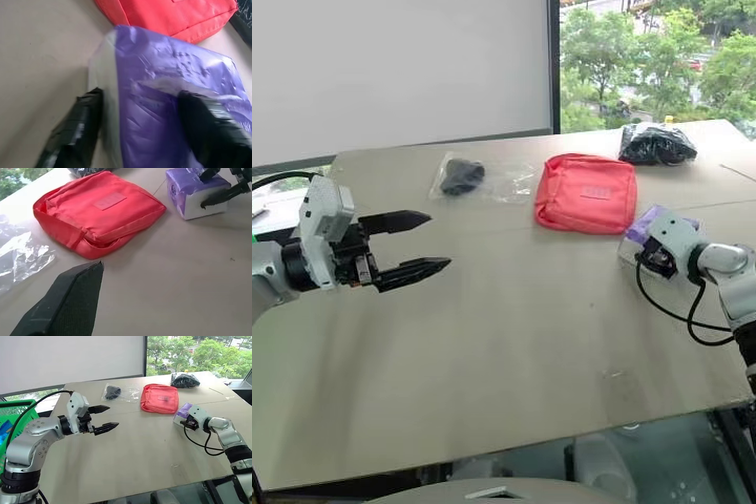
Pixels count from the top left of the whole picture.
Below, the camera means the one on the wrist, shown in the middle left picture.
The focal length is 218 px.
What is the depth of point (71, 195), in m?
0.469
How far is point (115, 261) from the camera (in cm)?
35.6
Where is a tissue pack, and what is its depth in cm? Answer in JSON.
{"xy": [198, 189], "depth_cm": 37.8}
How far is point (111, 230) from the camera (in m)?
0.385
